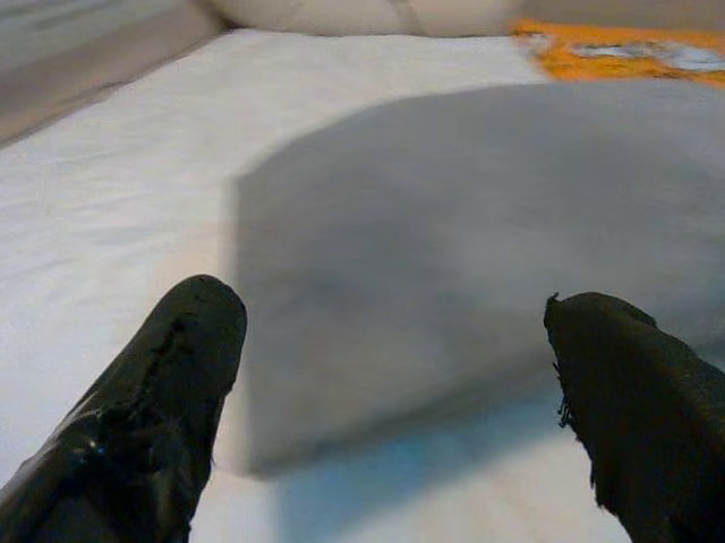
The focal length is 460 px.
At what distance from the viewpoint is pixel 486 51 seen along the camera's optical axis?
34.47 inches

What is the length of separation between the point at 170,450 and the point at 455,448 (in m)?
0.216

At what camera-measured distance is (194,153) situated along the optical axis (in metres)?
0.541

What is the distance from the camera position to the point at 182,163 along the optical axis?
51.9cm

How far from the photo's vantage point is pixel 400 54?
2.826ft

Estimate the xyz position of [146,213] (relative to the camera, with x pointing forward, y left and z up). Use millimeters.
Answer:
(437, 205, 52)

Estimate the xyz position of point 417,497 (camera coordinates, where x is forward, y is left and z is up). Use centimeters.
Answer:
(23.3, -2.8, -11.7)

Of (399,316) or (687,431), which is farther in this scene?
(399,316)

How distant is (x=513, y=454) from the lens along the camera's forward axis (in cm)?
24.7

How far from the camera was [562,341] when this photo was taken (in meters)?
0.096

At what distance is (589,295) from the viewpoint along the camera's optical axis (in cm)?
9.5

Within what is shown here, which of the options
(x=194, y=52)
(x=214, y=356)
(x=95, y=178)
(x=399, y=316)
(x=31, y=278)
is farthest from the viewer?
(x=194, y=52)

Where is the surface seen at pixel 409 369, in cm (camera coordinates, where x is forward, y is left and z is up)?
(17.3, -1.8, -3.8)

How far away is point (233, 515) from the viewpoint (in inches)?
9.01

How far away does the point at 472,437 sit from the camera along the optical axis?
256 millimetres

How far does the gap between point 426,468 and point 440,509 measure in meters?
0.021

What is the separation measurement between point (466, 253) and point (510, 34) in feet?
3.137

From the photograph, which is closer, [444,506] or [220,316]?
[220,316]

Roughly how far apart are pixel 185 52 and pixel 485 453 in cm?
91.7

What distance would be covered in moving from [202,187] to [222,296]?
1.367 ft

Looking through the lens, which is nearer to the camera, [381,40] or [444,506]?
[444,506]

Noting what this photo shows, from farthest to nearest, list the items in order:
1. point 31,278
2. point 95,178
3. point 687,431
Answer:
point 95,178, point 31,278, point 687,431

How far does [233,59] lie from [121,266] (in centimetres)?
61.4
